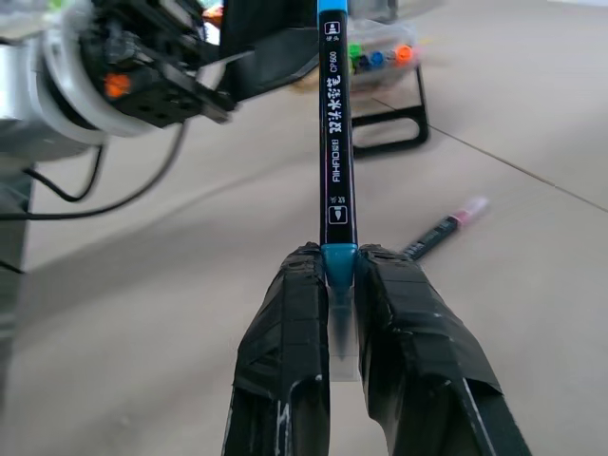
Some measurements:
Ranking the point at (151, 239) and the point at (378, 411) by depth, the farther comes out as the point at (151, 239).
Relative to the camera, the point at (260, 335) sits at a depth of 0.06 m.
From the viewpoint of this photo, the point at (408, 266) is 0.08 m away.
